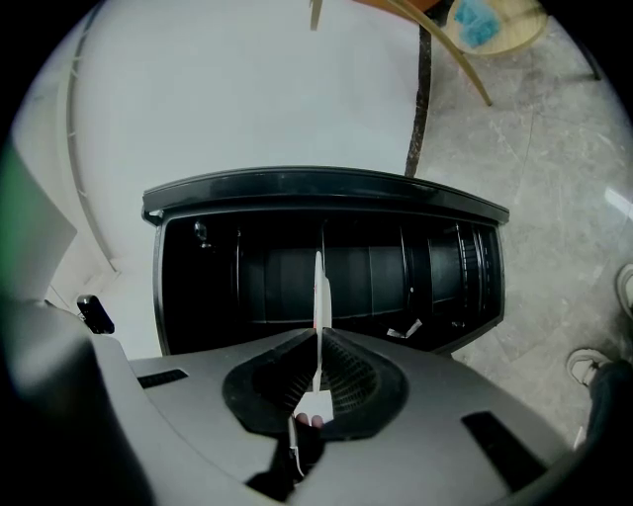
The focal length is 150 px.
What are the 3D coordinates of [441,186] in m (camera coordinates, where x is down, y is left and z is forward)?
(-0.157, -0.285, 0.269)

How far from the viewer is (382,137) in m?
0.740

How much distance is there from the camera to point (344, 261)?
62.4 cm

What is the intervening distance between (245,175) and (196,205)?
12.7 cm

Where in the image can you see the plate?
(319, 288)

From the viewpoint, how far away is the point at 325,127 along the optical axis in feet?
2.257

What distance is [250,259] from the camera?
57.7cm

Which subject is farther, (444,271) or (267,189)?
(444,271)

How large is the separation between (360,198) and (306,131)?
724 millimetres

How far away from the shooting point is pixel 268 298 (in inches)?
22.32

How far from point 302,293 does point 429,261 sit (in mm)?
541

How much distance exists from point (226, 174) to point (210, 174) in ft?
0.116

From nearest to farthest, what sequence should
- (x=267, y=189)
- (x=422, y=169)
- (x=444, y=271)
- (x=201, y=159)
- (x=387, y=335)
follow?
(x=267, y=189)
(x=387, y=335)
(x=444, y=271)
(x=201, y=159)
(x=422, y=169)

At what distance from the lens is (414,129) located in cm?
70.6

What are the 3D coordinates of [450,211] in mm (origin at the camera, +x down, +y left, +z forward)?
(-111, -349, 310)

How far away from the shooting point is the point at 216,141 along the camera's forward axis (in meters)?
0.638

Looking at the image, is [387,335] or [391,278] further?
[391,278]

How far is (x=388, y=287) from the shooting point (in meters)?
0.632
